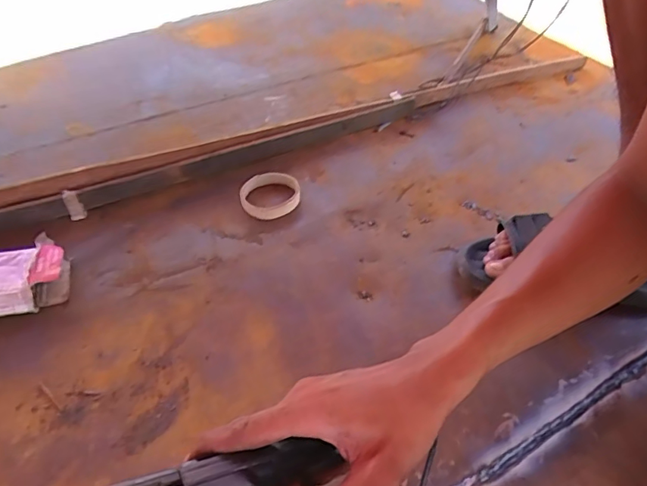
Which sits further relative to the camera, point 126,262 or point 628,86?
point 126,262

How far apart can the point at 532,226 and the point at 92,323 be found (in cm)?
55.8

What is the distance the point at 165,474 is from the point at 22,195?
0.54 meters

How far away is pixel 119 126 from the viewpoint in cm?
87.0

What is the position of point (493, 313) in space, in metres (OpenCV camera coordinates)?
(0.118, 0.049, 0.329)

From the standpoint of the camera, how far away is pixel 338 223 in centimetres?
68.6

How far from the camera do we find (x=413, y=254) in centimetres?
64.7

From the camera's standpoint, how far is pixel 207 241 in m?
0.66

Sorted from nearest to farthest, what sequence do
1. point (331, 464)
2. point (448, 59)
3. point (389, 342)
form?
point (331, 464) < point (389, 342) < point (448, 59)

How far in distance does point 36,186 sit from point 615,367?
768 mm

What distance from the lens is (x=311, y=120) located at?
0.82 m

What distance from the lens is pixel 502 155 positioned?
819mm

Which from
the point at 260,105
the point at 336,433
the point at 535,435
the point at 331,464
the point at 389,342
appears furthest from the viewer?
the point at 260,105

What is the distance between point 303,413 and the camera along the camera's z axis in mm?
281

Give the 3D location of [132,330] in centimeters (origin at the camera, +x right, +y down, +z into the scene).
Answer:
(-22.4, 10.2, 55.9)

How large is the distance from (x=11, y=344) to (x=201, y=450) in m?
0.38

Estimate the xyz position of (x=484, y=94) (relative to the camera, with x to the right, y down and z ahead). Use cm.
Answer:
(32.8, -30.2, 96.2)

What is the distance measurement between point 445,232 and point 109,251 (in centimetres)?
47.1

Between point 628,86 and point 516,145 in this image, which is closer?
point 628,86

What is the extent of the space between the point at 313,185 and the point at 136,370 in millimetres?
372

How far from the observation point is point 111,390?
1.663 feet

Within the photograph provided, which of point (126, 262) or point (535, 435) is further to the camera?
point (126, 262)

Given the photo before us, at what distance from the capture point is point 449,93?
3.074 feet
